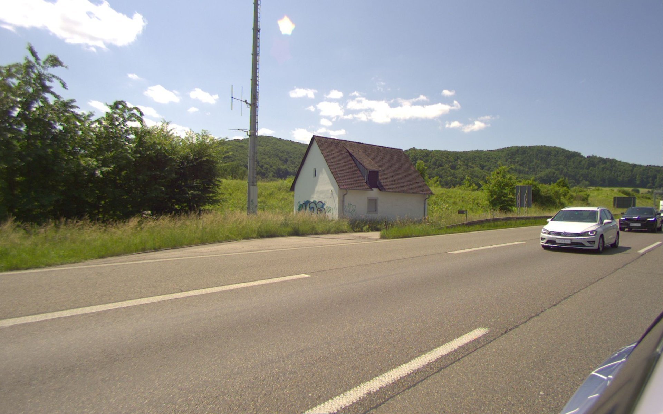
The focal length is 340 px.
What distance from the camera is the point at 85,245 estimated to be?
10.8 meters

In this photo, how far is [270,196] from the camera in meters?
35.1

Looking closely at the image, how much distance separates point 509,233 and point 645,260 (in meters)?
9.71

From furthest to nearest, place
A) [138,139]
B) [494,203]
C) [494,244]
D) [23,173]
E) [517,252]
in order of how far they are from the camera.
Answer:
1. [494,203]
2. [138,139]
3. [23,173]
4. [494,244]
5. [517,252]

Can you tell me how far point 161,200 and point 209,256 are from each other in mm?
13346

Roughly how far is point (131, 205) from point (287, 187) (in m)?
19.5

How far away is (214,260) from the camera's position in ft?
31.3

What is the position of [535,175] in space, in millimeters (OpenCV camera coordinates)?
(27964, -3639, 46098)

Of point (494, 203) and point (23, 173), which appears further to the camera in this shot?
point (494, 203)

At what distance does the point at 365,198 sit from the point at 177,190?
43.6 feet

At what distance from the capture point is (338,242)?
14.7 m

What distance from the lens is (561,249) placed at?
12.0m

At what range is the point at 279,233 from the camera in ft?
62.3

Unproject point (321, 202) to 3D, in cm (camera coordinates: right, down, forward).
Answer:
(-45, -5, 2698)

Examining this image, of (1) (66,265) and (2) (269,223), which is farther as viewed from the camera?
(2) (269,223)

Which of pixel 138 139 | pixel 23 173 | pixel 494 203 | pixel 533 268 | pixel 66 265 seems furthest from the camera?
pixel 494 203

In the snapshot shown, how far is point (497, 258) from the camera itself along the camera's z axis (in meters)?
9.70

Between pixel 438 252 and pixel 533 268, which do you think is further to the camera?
pixel 438 252

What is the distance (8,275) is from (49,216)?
377 inches

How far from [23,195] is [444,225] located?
2116 cm

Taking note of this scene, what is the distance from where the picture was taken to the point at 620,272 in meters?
7.82

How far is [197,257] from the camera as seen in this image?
33.8 ft

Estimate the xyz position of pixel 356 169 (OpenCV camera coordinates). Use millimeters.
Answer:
(2359, -2528, 27085)
